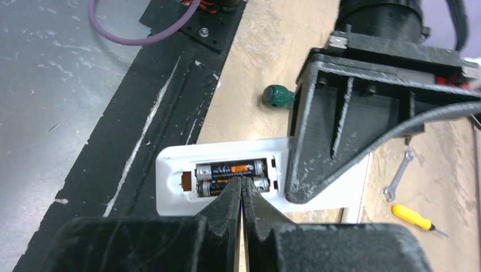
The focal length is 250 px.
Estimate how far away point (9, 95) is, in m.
0.242
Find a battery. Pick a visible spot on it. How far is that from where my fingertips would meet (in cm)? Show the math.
Where the fingertips would meet: pixel (241, 183), depth ≈ 14.8 cm
Battery: pixel (246, 168), depth ≈ 15.6 cm
Ahead = object depth - fingertip depth = 15.6 - 14.8 = 0.8 cm
Right of the fingertips ≈ 0.3 cm
Down from the fingertips ≈ -0.8 cm
Distance = sqrt(ahead^2 + right^2 + down^2) = sqrt(0.8^2 + 0.3^2 + (-0.8)^2) = 1.2 cm
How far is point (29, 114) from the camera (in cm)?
24.4
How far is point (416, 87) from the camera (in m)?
0.137
